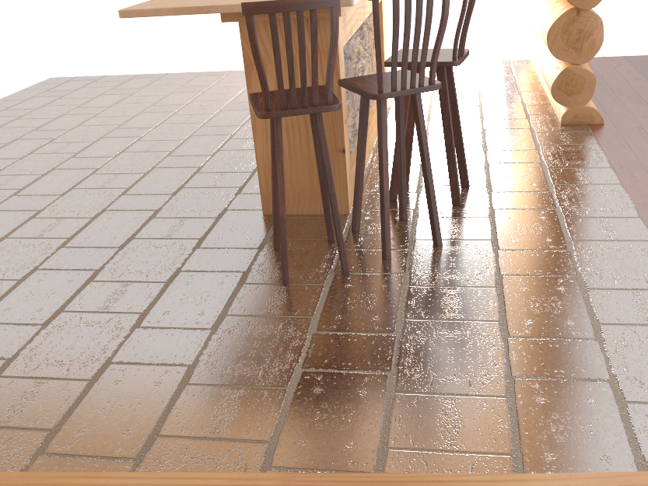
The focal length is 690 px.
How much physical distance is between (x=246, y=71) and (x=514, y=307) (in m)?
1.97

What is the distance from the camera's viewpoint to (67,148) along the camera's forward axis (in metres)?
5.89

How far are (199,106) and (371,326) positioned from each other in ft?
14.7

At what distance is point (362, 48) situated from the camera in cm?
498

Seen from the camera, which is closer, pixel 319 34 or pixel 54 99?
pixel 319 34

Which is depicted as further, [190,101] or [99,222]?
[190,101]

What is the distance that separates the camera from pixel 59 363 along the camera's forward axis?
293cm

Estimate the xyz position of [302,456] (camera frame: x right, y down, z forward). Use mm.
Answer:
(-73, 716, 2296)

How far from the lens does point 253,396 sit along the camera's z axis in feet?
8.56

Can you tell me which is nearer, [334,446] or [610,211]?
[334,446]

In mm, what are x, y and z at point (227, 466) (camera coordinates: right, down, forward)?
(-320, 742, 2285)

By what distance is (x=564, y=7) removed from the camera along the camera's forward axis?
17.2ft

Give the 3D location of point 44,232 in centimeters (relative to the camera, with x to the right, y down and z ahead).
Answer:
(-170, -7, 425)

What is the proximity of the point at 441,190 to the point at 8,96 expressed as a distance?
5.79 meters

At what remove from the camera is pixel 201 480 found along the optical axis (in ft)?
6.44

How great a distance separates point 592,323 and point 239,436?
5.05 feet

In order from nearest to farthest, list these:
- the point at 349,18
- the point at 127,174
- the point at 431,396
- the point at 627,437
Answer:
the point at 627,437
the point at 431,396
the point at 349,18
the point at 127,174

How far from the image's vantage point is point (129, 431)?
8.17 feet

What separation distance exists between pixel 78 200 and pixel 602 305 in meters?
3.40

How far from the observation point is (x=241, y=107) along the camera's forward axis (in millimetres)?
6719

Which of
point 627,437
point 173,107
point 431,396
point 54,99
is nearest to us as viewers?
point 627,437

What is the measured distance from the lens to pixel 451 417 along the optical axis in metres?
2.41

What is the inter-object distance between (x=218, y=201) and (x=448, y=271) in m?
1.76
